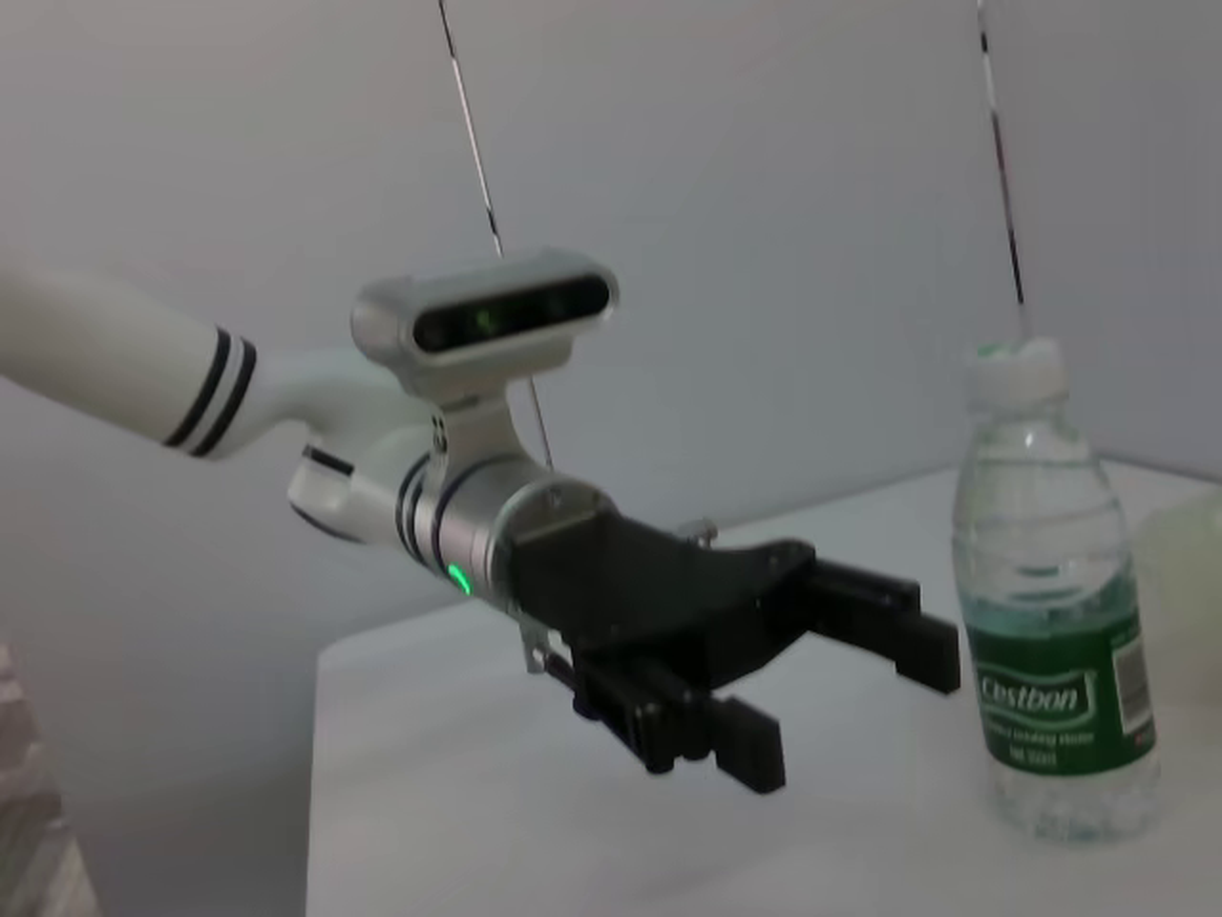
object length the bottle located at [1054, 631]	6.9 inches
